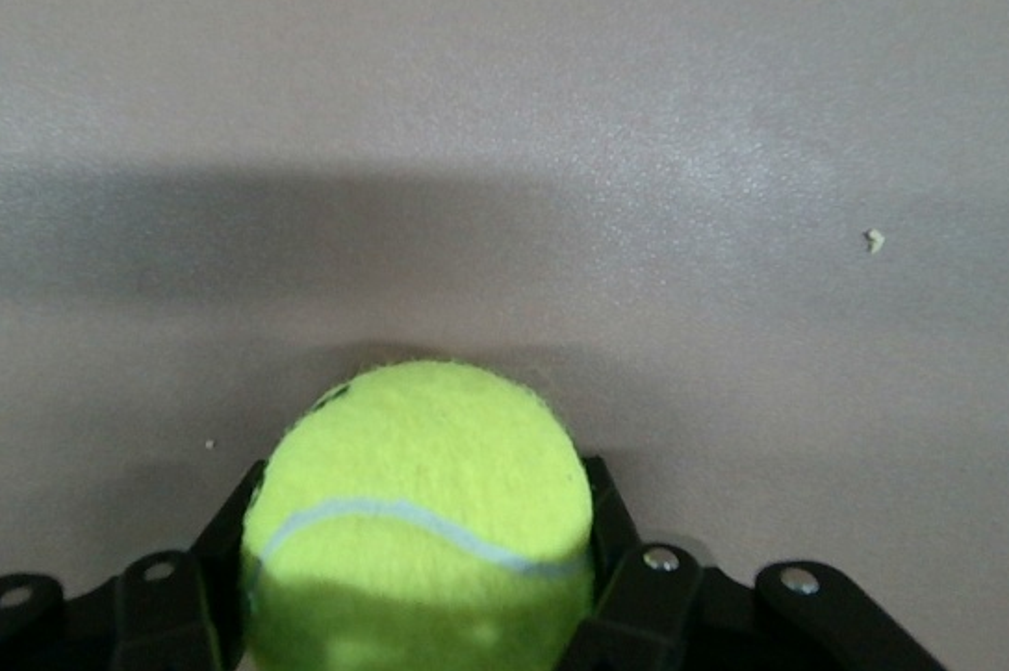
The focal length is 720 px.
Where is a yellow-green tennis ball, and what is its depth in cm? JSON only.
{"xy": [418, 529], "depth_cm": 11.4}
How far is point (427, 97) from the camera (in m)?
0.162
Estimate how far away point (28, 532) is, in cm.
16.4
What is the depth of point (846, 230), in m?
0.165
